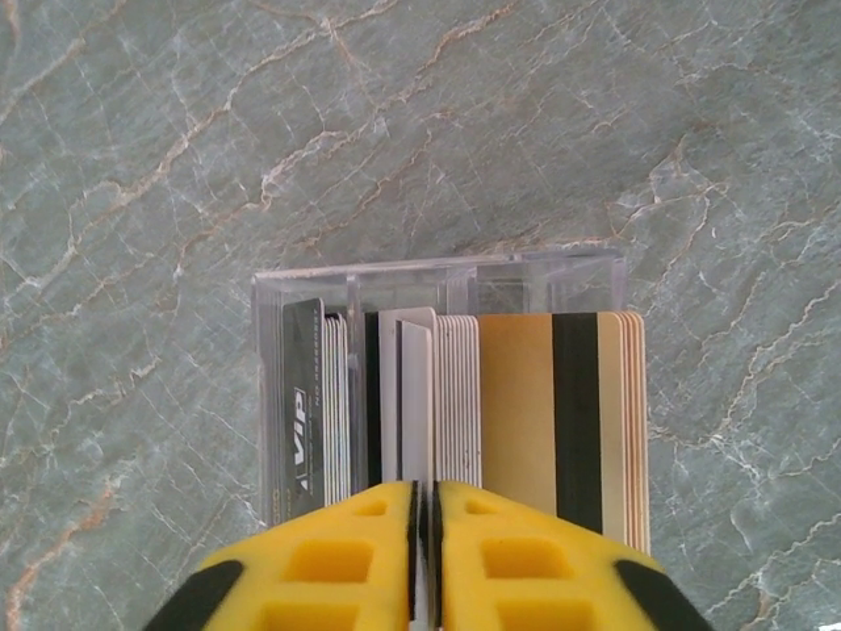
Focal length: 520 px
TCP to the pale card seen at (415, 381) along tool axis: 2.8 cm
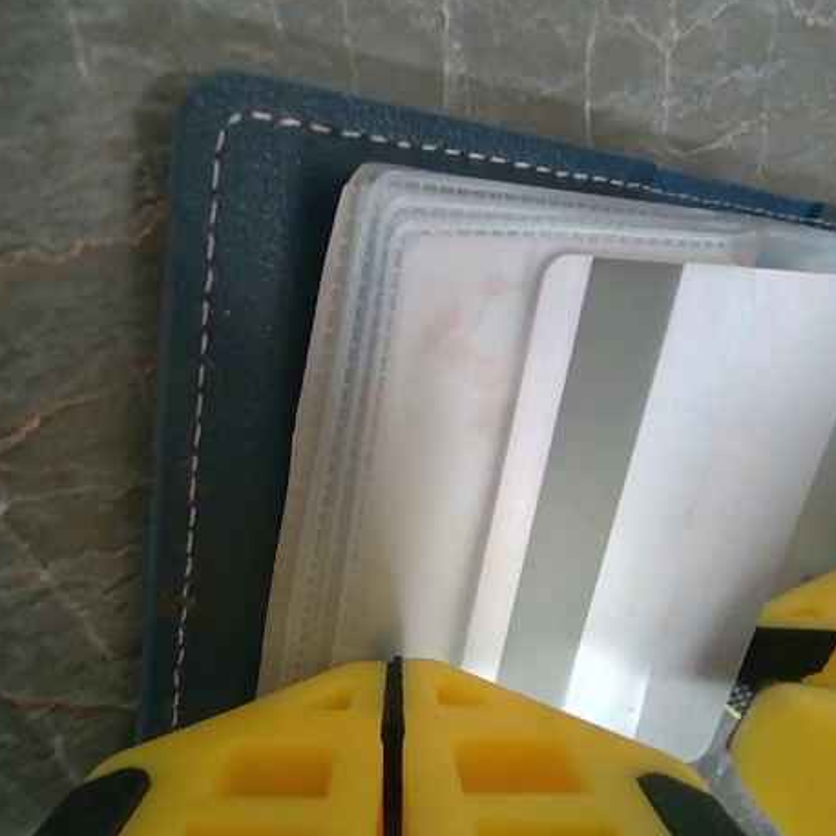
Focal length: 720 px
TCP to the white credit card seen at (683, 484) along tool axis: 2.6 cm
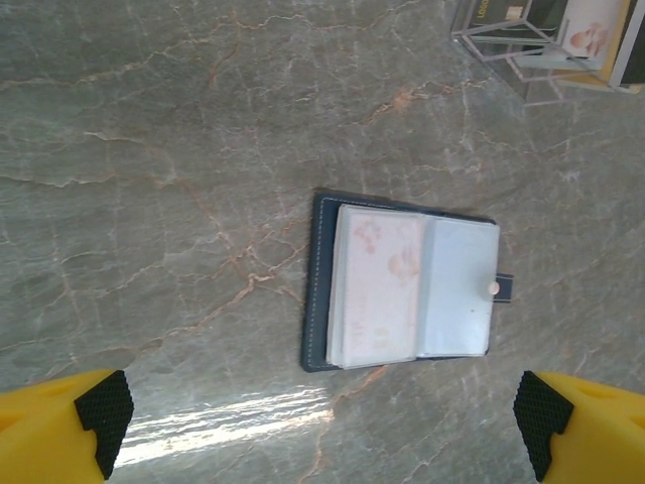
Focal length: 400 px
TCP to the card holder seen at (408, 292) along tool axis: 14.7 cm
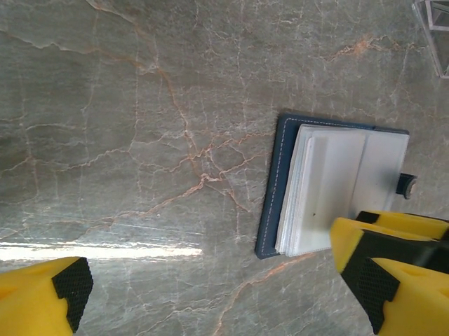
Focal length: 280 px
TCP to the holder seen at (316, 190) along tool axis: 10.5 cm
